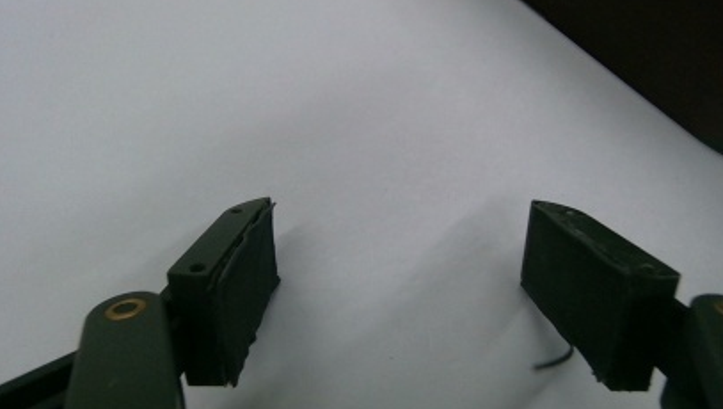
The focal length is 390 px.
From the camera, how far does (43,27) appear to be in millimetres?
150

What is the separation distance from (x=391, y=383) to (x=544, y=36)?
0.470 feet

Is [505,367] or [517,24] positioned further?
[517,24]

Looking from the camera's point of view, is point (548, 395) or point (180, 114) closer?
point (548, 395)

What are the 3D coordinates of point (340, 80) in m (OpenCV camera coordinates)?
(-0.008, -0.045, 0.142)

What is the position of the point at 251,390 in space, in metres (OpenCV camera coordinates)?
(-0.028, 0.048, 0.099)

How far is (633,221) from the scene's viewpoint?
11.6 centimetres

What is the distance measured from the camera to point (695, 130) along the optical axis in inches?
5.25

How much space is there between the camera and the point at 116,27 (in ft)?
0.495

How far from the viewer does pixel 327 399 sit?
0.322 feet

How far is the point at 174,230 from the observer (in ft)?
0.381

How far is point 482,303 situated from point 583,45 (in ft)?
0.371

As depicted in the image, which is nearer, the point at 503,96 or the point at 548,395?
the point at 548,395

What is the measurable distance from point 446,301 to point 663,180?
0.286ft

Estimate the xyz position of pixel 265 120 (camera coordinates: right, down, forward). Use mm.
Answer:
(-33, -29, 133)

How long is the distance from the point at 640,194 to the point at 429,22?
0.330ft

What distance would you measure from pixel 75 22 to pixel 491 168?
168mm

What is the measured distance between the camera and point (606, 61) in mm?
146

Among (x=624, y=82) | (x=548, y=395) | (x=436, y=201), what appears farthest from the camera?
(x=624, y=82)

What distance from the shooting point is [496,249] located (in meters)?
0.116

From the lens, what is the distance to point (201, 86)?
139mm

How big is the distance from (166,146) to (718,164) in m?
0.188

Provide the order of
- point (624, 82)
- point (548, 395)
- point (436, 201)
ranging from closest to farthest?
point (548, 395), point (436, 201), point (624, 82)
